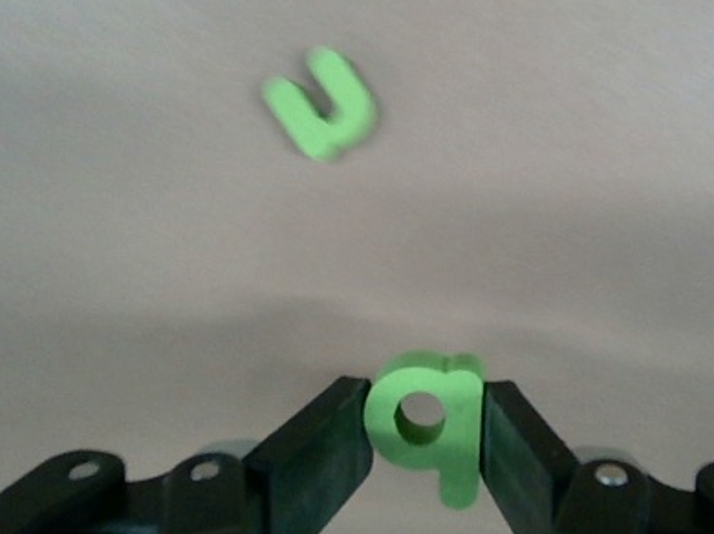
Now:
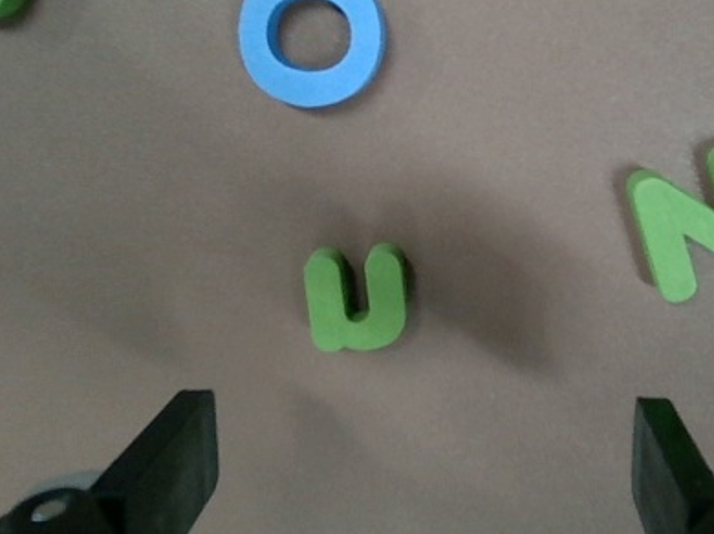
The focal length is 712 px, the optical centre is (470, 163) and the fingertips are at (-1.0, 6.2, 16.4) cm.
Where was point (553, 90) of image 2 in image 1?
out of view
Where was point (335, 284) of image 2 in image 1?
[297, 98]
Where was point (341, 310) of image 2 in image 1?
[315, 117]
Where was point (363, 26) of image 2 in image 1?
out of view
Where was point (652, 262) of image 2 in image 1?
out of view
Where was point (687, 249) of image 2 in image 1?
out of view
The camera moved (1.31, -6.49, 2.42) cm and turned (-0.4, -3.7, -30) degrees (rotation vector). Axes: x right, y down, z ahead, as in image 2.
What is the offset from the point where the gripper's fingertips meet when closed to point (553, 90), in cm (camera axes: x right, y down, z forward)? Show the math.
Same point in image 1: out of view, so can't triangulate
Depth by eye ~ 16.8 cm
Right of the camera = (x - centre x) * depth / focal length = (553 - 470) * 16.8 / 712 = 2.0 cm
Down from the camera = (y - centre y) * depth / focal length = (90 - 163) * 16.8 / 712 = -1.7 cm
From the fingertips = (right, down, depth) - fingertips = (2.0, -1.7, 16.8) - (-1.0, 6.2, 16.4) = (3.0, -7.9, 0.4) cm
If I closed now, would that point be between the fingertips? no
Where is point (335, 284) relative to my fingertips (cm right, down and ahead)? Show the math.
Same point in image 1: (297, 98)
Lens distortion: small
With the camera's turn undone = (297, 98) rotated by (0.4, 3.7, 30) degrees = (399, 29)
Shift in y = 29 - 284 = -255 px
Pixels from centre = 29 - 163 = -134 px
Depth = (focal length * move down - pixels from centre * move ahead) / shift = (712 * (-6.49) - (-134) * 2.42) / (-255) = (-4620.88 - (-324.28)) / (-255) = -4296.6 / (-255) = 16.8 cm
Right of the camera = (x - centre x) * depth / focal length = (335 - 470) * 16.8 / 712 = -3.2 cm
Down from the camera = (y - centre y) * depth / focal length = (284 - 163) * 16.8 / 712 = 2.9 cm
From the fingertips = (right, down, depth) - fingertips = (-3.2, 2.9, 16.8) - (-1.0, 6.2, 16.4) = (-2.2, -3.3, 0.4) cm
If I closed now, would that point be between the fingertips? no
